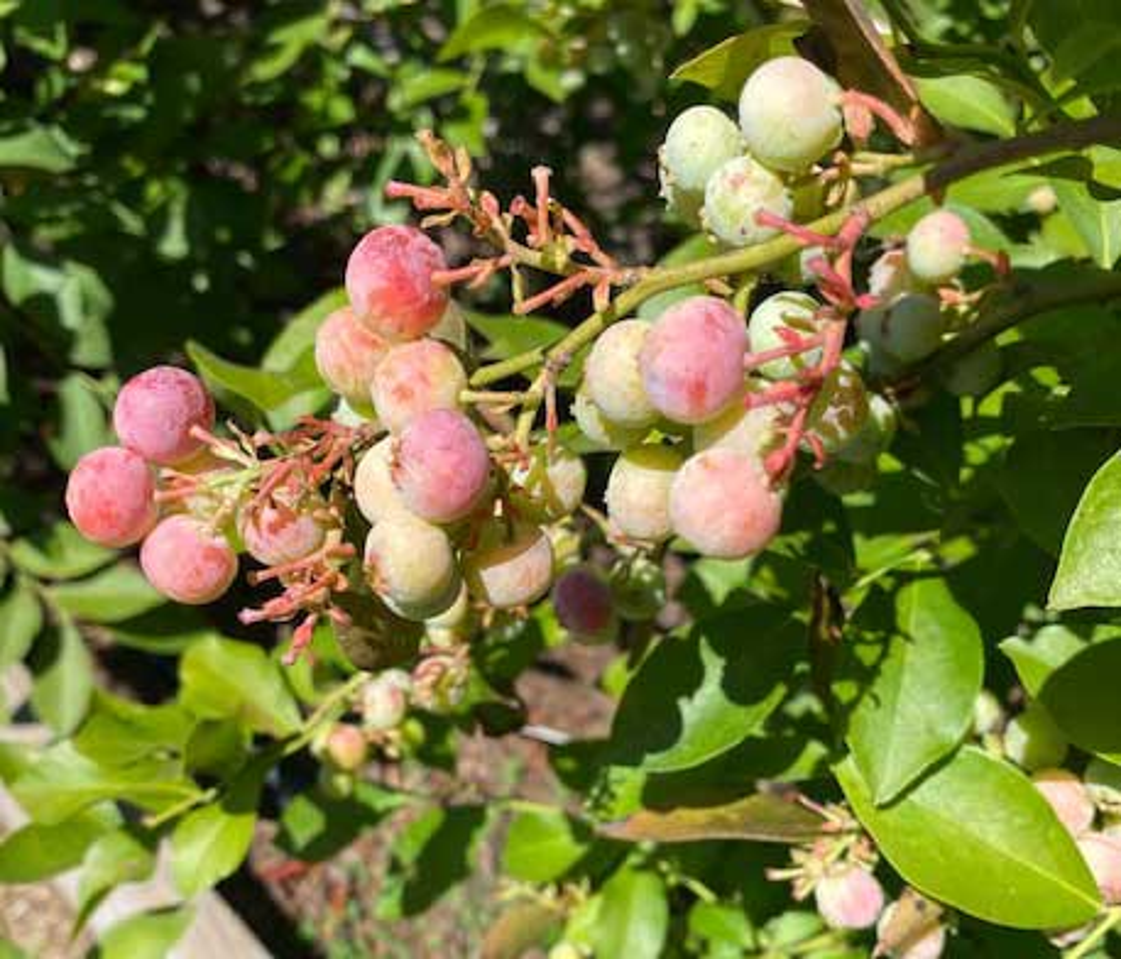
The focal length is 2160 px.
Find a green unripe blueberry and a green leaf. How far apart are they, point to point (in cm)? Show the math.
Green unripe blueberry: pixel (789, 113), depth: about 23.3 cm
Green leaf: pixel (980, 842), depth: about 29.1 cm
Offset in the image plane: about 9.4 cm
Depth offset = 29.1 - 23.3 = 5.8 cm
Straight-line distance = sqrt(offset in the image plane^2 + depth offset^2) = sqrt(9.4^2 + 5.8^2) = 11.0 cm
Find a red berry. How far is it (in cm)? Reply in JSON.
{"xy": [397, 282], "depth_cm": 23.3}
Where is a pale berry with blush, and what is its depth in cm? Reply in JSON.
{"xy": [693, 360], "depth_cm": 22.1}
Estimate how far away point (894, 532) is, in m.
0.345
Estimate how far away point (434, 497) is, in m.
0.225
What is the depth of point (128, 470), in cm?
24.7
